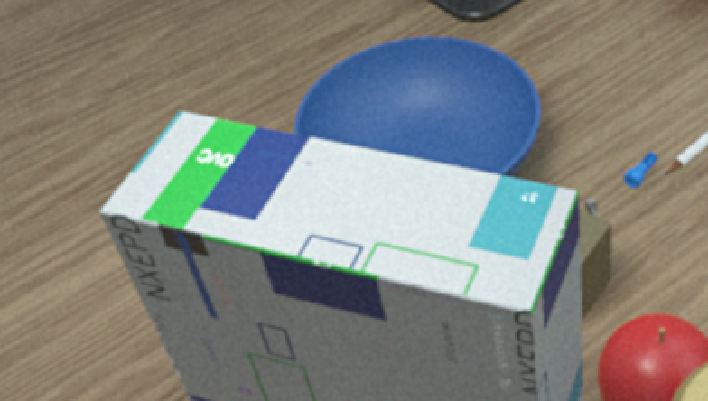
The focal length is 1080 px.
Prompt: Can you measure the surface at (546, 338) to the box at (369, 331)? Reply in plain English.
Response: The direct distance between the surface at (546, 338) and the box at (369, 331) works out to 2.7 inches.

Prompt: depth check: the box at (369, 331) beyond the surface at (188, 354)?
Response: No

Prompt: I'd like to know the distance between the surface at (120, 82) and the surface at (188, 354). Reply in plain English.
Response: The surface at (188, 354) lies at a distance from the surface at (120, 82) of about 15.6 inches.

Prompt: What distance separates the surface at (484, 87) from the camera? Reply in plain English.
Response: As far as I can tell, the surface at (484, 87) is 29.2 inches from the camera.

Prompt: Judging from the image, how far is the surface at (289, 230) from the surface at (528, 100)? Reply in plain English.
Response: As the crow flies, the surface at (289, 230) to the surface at (528, 100) is 13.1 inches.

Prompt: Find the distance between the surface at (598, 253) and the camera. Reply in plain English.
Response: Relative to the camera, the surface at (598, 253) sits at a depth of 23.7 inches.

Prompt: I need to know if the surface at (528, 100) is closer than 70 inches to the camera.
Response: Yes

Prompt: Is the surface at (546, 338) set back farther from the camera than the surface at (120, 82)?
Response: No

